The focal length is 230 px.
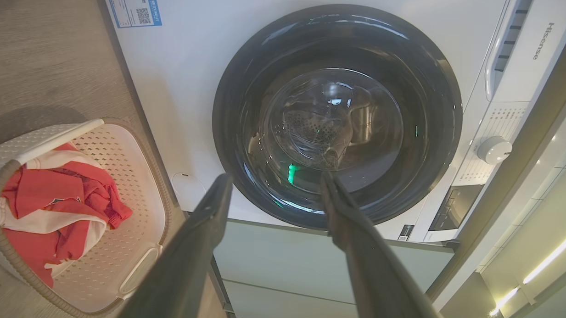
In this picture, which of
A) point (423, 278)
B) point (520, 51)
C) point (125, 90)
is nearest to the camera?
point (520, 51)

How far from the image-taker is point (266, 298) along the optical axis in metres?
1.03

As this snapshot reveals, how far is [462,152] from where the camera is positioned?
0.43 metres

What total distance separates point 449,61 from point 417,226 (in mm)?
400

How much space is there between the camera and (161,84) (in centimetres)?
49.1

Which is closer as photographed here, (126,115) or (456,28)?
(456,28)

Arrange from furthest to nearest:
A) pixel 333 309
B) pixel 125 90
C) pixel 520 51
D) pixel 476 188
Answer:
pixel 333 309
pixel 125 90
pixel 476 188
pixel 520 51

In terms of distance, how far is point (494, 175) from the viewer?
18.17 inches

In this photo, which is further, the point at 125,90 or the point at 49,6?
the point at 125,90

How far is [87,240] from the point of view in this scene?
36.4 centimetres

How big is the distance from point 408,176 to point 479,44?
255 millimetres

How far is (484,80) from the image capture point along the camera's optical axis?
13.95 inches

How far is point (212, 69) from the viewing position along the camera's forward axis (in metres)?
0.44

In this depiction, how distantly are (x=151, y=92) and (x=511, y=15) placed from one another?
0.68 m

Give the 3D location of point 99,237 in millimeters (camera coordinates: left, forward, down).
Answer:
(309, 369, 132)

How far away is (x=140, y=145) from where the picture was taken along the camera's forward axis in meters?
0.40

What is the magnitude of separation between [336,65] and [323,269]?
681 millimetres

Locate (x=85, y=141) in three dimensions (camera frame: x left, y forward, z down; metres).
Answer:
(0.358, 0.393, -0.031)

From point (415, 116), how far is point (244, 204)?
47.8 cm

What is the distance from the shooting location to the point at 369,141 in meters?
0.48

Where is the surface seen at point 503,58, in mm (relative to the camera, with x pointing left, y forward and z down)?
(-349, 332, -158)

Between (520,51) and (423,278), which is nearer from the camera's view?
(520,51)

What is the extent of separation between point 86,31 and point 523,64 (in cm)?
78.6
